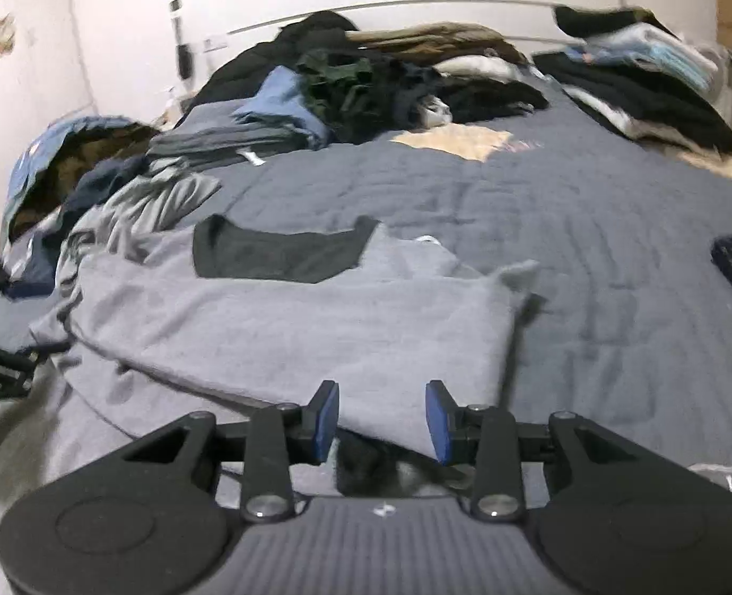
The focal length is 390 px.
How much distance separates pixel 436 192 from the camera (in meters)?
0.481

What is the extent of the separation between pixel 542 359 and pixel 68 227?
60.5 cm

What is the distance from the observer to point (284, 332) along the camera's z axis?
293mm

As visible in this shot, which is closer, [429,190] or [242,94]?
[429,190]

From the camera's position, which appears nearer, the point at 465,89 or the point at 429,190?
the point at 429,190

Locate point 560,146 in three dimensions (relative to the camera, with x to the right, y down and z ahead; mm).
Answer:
(339, -266, 594)

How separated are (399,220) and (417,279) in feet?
0.497

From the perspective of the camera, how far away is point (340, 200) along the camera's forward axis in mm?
490

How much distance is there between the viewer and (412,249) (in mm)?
364

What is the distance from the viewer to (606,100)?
0.667 meters

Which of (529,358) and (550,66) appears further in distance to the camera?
(550,66)

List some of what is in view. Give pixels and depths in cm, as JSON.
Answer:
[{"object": "light grey garment", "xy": [302, 322], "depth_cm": 29.8}, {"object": "dark collar", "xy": [276, 253], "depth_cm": 40.1}, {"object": "grey-blue bed cover", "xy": [599, 238], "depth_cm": 36.0}]

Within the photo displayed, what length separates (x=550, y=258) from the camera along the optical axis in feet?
1.135

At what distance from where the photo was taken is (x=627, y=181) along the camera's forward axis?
0.462 meters

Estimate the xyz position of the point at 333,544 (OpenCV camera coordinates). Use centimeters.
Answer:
(-0.5, 3.5, 4.8)

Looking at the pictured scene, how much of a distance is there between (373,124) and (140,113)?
187.1 cm

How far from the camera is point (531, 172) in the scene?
508 millimetres

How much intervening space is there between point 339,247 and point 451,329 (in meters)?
0.171
